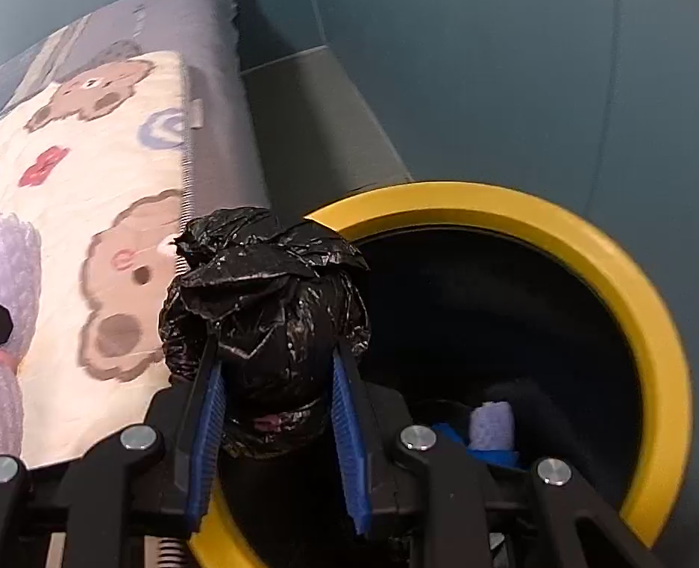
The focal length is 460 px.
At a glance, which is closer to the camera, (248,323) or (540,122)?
(248,323)

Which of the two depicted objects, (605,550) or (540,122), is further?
(540,122)

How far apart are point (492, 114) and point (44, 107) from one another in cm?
68.0

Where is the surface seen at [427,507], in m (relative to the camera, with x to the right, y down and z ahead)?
(0.014, 0.037, 0.068)

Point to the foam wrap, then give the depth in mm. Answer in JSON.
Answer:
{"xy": [3, 266], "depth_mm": 158}

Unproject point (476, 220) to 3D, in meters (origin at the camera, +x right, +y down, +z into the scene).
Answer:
(0.081, -0.038, 0.280)

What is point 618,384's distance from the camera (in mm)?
232

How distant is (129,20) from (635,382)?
1.307 m

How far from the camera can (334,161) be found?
1208 mm

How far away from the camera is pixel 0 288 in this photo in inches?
6.07

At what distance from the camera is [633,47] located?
0.246m

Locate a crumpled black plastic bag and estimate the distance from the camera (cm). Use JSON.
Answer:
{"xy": [265, 302], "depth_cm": 11.3}

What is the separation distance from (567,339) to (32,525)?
0.302 m

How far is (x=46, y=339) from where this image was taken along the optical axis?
0.306m

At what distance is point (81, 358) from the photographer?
286 mm

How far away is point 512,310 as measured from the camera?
0.311m

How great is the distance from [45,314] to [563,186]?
1.657 ft

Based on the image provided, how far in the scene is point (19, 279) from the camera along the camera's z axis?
0.538 ft

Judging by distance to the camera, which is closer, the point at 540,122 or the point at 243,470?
the point at 243,470
